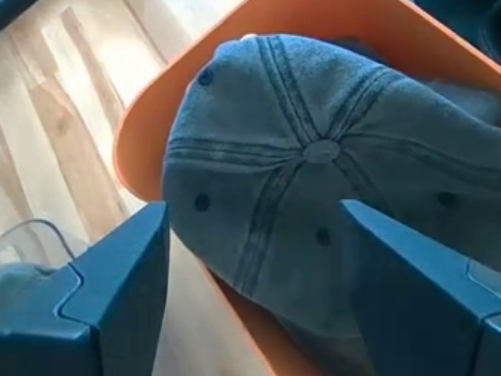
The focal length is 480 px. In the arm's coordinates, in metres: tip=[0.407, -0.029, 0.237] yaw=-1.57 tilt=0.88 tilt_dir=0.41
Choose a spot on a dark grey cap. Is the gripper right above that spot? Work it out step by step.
Dark grey cap: at (339, 147)
Going straight down, the gripper lands at: (398, 316)
Error right in the image ≈ 0.002 m
Error up in the image ≈ 0.060 m
Image right, in the arm's axes = (cos(yaw), sin(yaw)) = (cos(-1.57), sin(-1.57)) = (0.001, -1.000)
Image up, in the arm's axes = (-sin(yaw), cos(yaw)) = (1.000, 0.001)
Move = error right × image right + error up × image up = 0.002 × (0.001, -1.000) + 0.060 × (1.000, 0.001) = (0.060, -0.002) m
New position = tip + move = (0.407, -0.029) + (0.060, -0.002) = (0.467, -0.031) m
Length of the move = √(0.060² + (-0.002)²) = 0.060 m
Lined up (within 0.02 m)? 0.060 ≥ 0.02, so no
